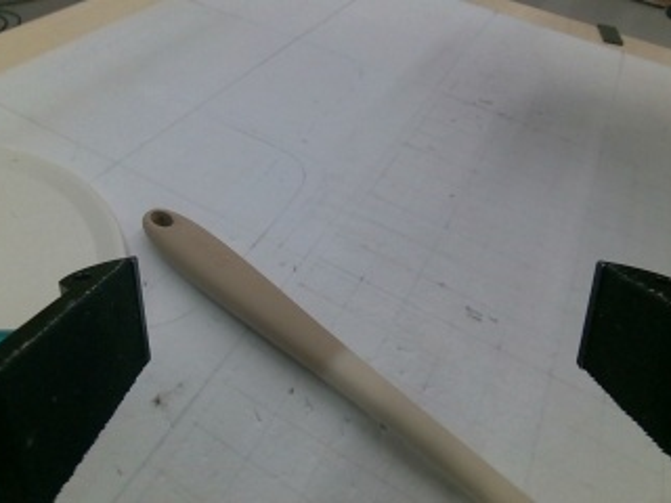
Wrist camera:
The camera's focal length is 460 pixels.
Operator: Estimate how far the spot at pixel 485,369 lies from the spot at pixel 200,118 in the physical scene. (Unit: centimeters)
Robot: About 22.8 cm, straight-line.
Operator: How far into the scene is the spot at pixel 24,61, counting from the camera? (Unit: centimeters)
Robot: 31.8 cm, roughly.
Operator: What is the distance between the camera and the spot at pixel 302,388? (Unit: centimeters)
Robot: I'd estimate 18.6 cm.
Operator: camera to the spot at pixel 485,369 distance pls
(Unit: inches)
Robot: 8.0 in from the camera.
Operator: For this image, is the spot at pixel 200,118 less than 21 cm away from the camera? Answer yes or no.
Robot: no
